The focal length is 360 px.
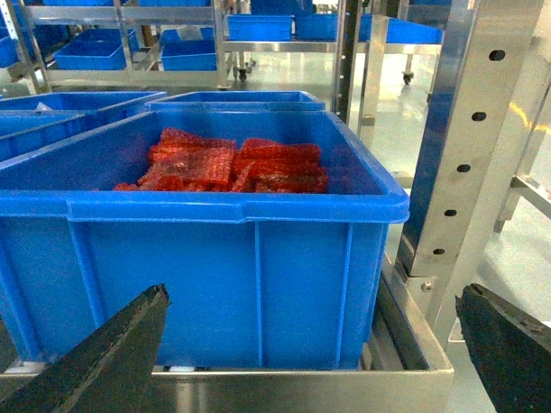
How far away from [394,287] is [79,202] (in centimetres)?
28.7

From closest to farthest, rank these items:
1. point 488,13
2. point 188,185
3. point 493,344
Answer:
point 493,344, point 488,13, point 188,185

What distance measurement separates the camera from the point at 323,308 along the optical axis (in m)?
0.286

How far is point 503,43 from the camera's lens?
0.932 ft

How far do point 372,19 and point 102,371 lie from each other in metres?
1.098

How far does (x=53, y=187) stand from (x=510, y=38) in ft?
1.442

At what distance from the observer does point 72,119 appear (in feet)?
2.044

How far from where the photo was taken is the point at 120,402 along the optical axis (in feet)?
0.248

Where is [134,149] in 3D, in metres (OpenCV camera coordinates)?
(-0.227, -0.092, 0.584)

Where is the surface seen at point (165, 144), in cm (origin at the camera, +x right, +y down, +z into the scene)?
(-19.5, -10.9, 64.1)

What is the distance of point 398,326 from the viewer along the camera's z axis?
334 millimetres

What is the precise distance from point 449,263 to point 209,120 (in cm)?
48.7

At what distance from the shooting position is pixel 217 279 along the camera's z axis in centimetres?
27.5

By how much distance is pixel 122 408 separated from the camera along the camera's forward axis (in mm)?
77

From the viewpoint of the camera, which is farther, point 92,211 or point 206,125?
point 206,125

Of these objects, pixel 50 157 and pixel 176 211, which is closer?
pixel 176 211

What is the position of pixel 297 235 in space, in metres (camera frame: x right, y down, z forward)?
(0.015, 0.021, 0.258)

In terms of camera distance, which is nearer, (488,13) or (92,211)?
(92,211)

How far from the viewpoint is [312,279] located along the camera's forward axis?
27.5cm

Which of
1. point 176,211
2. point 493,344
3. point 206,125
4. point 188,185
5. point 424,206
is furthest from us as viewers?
point 206,125

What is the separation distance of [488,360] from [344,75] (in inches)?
36.29

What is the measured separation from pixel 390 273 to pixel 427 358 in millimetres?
108

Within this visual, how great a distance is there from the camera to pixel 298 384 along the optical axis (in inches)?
10.67
